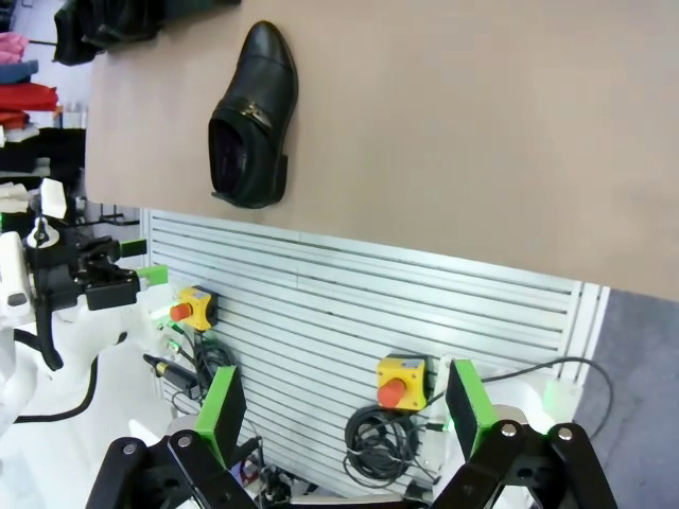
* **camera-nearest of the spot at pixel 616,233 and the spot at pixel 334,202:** The spot at pixel 616,233
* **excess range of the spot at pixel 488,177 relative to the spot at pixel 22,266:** 113 millimeters
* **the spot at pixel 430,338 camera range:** 615 millimeters
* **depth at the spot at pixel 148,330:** 828 millimeters
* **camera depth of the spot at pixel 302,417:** 792 millimeters
